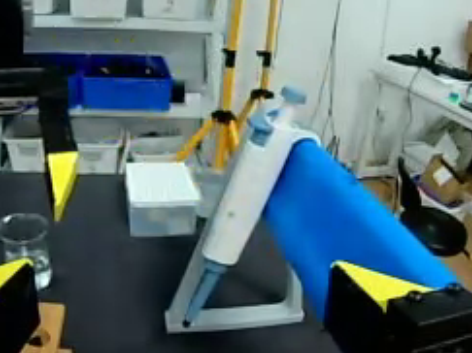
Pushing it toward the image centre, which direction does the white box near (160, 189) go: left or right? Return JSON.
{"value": "right"}

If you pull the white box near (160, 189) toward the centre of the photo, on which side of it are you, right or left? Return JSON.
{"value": "right"}

